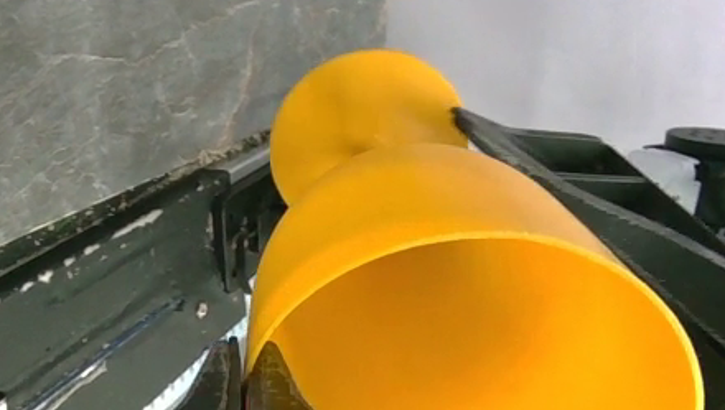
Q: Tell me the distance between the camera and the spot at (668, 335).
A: About 136 mm.
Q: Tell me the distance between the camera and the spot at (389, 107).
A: About 263 mm.
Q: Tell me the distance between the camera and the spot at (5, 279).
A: About 297 mm.
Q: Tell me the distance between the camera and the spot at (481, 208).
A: About 128 mm.
